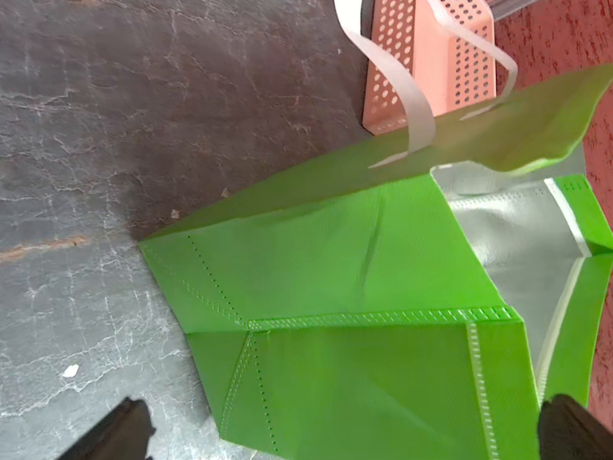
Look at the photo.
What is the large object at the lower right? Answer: It is an open green bag with a silvery inside.
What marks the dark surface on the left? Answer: Fine cracks and scratches
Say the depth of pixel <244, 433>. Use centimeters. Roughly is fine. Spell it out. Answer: twenty-nine centimetres
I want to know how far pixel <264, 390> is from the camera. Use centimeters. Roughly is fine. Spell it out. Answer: twenty-seven centimetres
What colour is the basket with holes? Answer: The basket is pinkish-orange.
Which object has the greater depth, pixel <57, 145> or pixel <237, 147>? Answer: pixel <237, 147>
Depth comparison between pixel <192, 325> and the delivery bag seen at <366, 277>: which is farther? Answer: pixel <192, 325>
